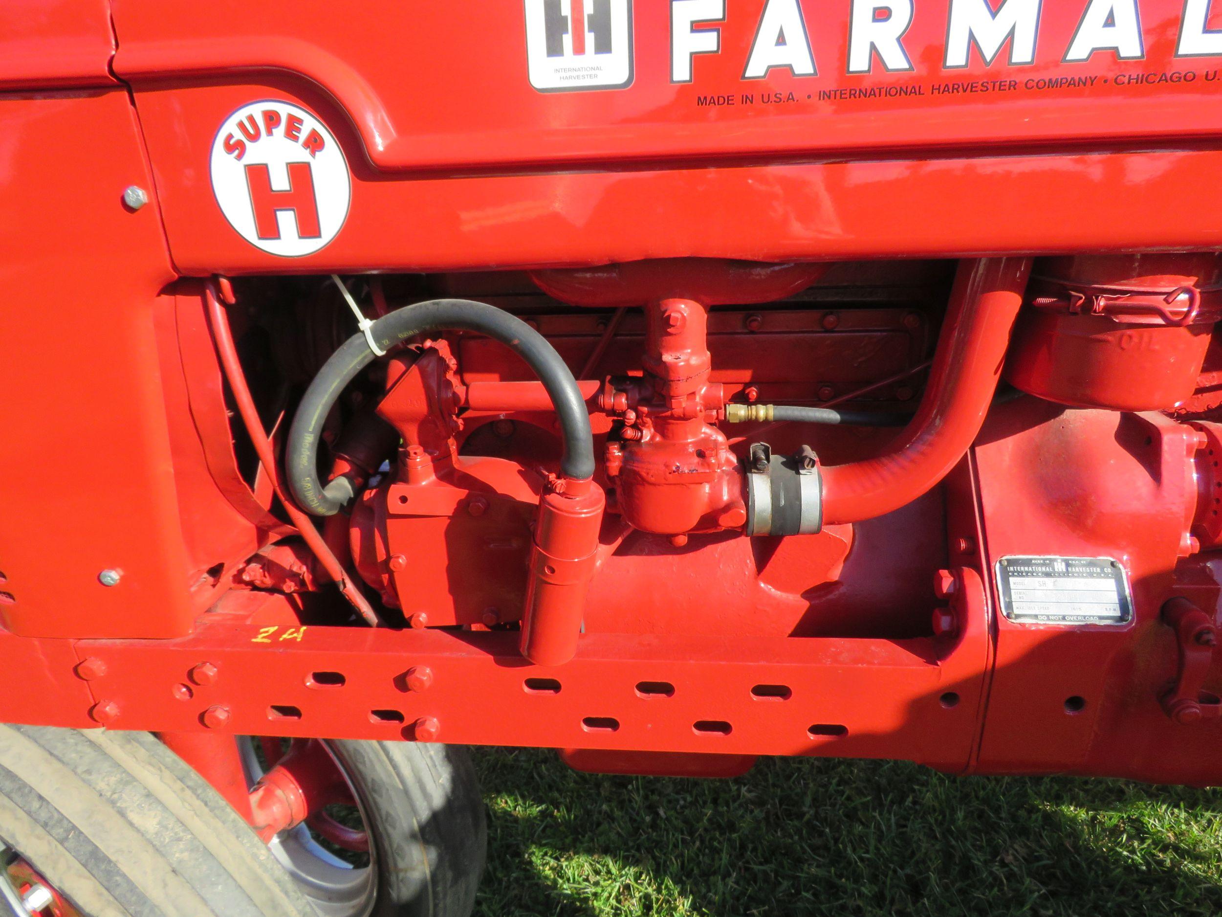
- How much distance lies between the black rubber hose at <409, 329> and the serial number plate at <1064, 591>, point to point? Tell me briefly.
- Best guess: 0.528 m.
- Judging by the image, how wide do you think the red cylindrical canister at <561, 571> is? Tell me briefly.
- About 0.044 m across.
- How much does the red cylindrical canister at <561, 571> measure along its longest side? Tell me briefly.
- Around 0.137 m long.
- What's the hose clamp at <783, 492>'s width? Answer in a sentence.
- I'd put it at 0.060 m.
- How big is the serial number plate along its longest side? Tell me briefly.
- Best guess, 0.101 m.
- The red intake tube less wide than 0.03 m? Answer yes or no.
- No
